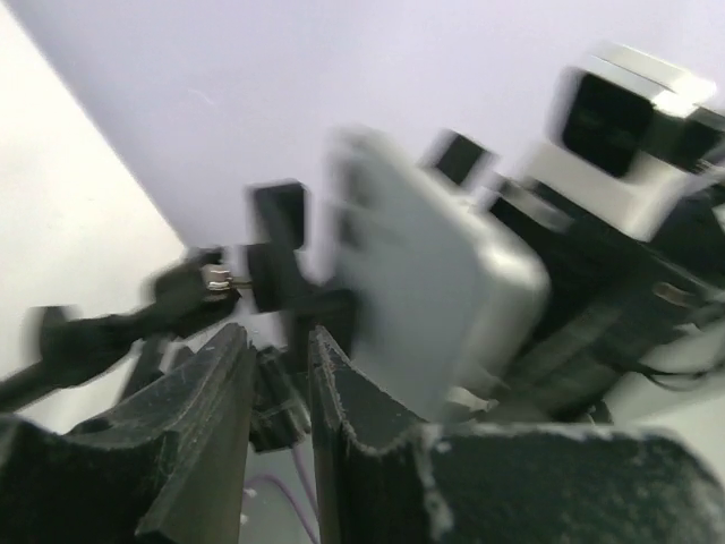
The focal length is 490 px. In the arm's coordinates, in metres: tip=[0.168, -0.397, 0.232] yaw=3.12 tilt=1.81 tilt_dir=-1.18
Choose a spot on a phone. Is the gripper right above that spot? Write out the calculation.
Phone: at (445, 277)
Where the gripper would land: (278, 332)
Offset right in the picture: about 0.002 m
Offset up in the picture: about -0.012 m, ignoring height (the point only appears above the landing spot because of the viewpoint)
Picture right, in the arm's axes = (cos(yaw), sin(yaw)) = (cos(3.12), sin(3.12)) = (-1.000, 0.022)
Picture up, in the arm's axes = (-sin(yaw), cos(yaw)) = (-0.022, -1.000)
Move = offset right * picture right + offset up * picture up = 0.002 * (-1.000, 0.022) + (-0.012) * (-0.022, -1.000) = (-0.002, 0.012) m
Target = tip + move = (0.168, -0.397) + (-0.002, 0.012) = (0.166, -0.385) m
Distance to move = sqrt((-0.002)^2 + 0.012^2) = 0.012 m
Lined up (within 0.02 m)? 0.012 < 0.02, so yes
